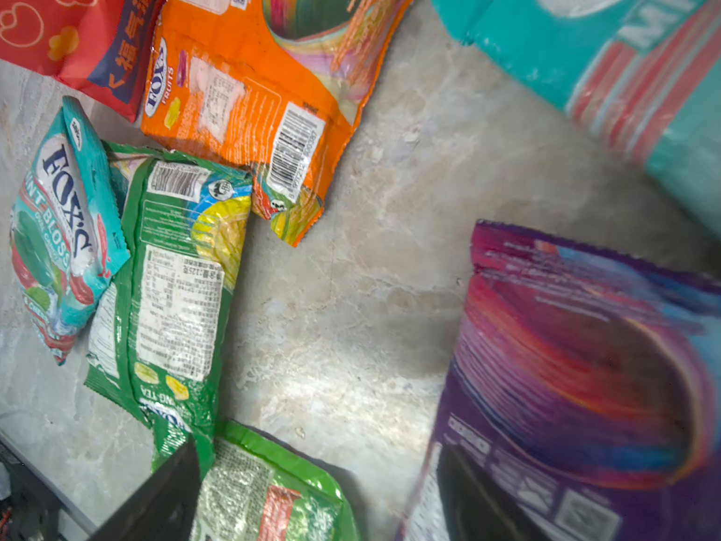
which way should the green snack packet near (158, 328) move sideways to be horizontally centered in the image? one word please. right
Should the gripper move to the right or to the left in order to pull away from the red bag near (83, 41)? right
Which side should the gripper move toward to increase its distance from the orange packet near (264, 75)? right
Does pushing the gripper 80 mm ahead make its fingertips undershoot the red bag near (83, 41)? yes
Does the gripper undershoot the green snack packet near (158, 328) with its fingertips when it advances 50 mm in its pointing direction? yes
